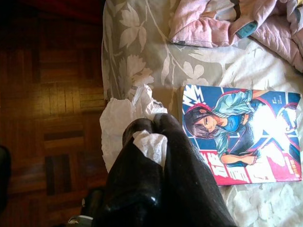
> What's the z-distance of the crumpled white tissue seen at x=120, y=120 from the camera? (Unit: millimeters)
116 mm
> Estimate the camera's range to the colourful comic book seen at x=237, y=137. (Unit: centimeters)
31.3 cm
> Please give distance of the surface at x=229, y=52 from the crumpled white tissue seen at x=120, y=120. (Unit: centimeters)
29.2 cm
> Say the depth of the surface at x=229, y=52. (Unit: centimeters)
33.6 cm
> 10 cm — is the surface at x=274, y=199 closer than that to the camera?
No
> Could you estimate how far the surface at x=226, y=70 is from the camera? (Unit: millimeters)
335 mm
